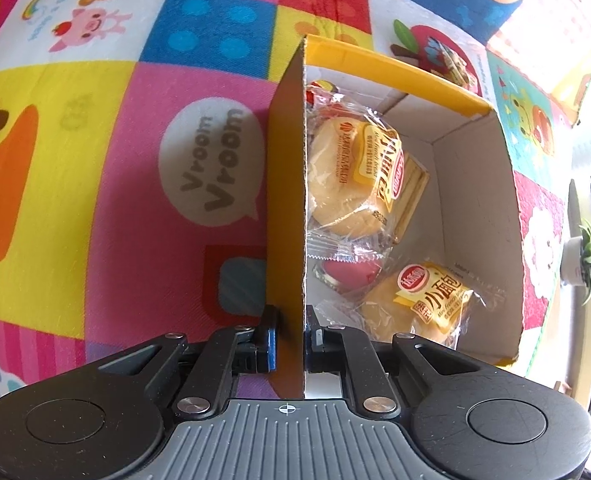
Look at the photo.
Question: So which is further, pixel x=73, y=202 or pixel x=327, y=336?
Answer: pixel x=73, y=202

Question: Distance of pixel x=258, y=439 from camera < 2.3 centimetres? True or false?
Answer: false

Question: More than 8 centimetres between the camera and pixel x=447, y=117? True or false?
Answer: true

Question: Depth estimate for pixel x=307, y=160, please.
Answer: 16.2 centimetres

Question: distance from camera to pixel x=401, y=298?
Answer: 16.9 centimetres

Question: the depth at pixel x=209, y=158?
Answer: 19.0 centimetres

